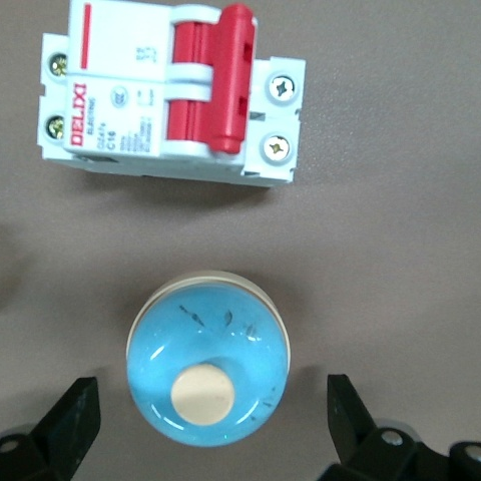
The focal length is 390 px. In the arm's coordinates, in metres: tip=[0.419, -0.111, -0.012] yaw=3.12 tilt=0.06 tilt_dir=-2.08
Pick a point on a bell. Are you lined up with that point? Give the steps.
Bell: pixel (206, 376)
Where the gripper would land: (213, 383)
Error right in the image ~ 0.000 m
Error up in the image ~ 0.020 m
Image right, in the arm's axes = (cos(yaw), sin(yaw)) = (cos(3.12), sin(3.12)) = (-1.000, 0.022)
Image up, in the arm's axes = (-sin(yaw), cos(yaw)) = (-0.022, -1.000)
Move = error right * image right + error up * image up = 0.000 * (-1.000, 0.022) + 0.020 * (-0.022, -1.000) = (0.000, -0.020) m
Goal = tip + move = (0.419, -0.111) + (0.000, -0.020) = (0.419, -0.131) m
Distance to move = sqrt(0.000**2 + (-0.020)**2) = 0.02000 m
Lined up (within 0.02 m)? 0.02000 >= 0.02, so no
